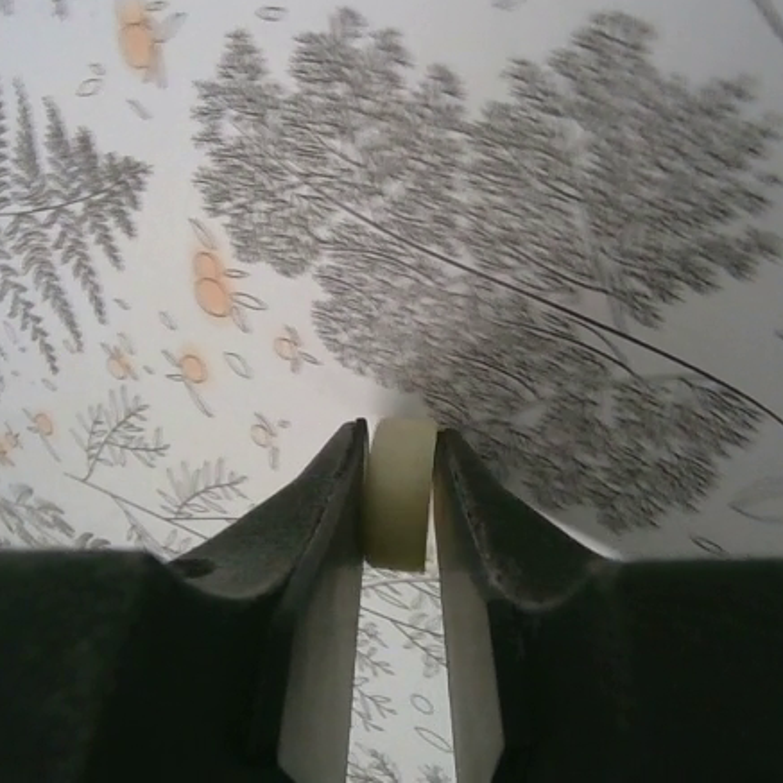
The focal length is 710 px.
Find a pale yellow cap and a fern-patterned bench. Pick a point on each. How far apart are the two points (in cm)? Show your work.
Pale yellow cap: pixel (402, 493), depth ≈ 13.4 cm
Fern-patterned bench: pixel (583, 192), depth ≈ 11.8 cm
Offset across the image ≈ 6.2 cm
Depth offset = 13.4 - 11.8 = 1.6 cm
Straight-line distance = √(offset across the image² + depth offset²) = √(6.2² + 1.6²) = 6.4 cm
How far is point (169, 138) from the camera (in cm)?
16.5
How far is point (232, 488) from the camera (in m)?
0.20
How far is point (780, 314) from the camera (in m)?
0.11
